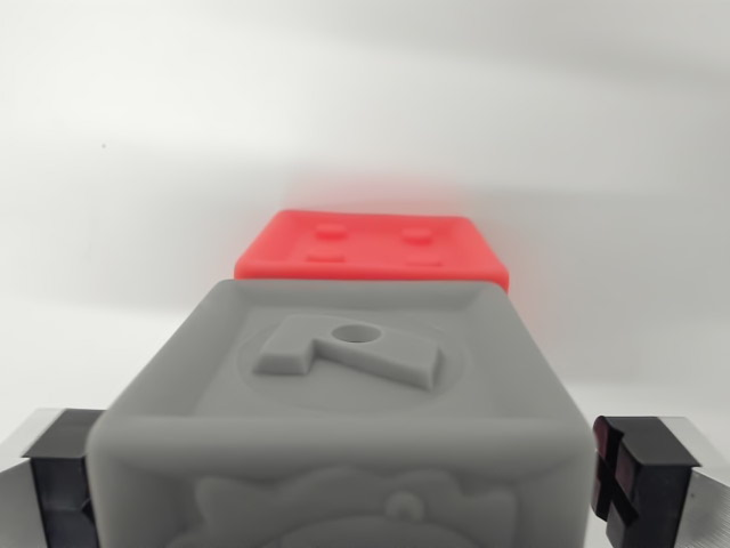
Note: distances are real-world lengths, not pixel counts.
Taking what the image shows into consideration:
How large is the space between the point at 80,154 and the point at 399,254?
9.5 cm

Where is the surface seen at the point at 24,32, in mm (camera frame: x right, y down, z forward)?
(-90, -63, 149)

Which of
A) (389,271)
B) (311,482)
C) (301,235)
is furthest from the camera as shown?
(301,235)

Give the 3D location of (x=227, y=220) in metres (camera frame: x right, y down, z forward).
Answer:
(-0.041, -0.015, 0.163)

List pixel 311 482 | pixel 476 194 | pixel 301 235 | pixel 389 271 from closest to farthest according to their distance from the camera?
pixel 311 482, pixel 389 271, pixel 301 235, pixel 476 194

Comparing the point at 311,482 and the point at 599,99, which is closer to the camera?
the point at 311,482

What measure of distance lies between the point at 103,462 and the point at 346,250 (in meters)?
0.075

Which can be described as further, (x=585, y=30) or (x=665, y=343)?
(x=665, y=343)

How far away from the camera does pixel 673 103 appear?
15.2cm

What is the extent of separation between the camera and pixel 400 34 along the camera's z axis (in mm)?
148

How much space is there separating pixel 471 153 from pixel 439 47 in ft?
0.093

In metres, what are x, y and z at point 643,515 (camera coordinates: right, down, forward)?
(0.042, 0.037, 0.091)

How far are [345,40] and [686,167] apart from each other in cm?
9.7

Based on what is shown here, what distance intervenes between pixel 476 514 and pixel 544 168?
0.368ft

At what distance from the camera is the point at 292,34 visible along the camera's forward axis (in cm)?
14.9

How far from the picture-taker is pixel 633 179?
0.158 metres

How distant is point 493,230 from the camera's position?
0.163m

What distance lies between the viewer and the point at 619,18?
14.7cm

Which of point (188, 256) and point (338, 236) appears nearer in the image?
point (338, 236)

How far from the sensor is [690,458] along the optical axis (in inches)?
3.60

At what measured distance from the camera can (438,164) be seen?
15.8 centimetres

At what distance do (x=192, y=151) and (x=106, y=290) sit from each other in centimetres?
4.9

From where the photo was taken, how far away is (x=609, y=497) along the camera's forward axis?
3.95 inches
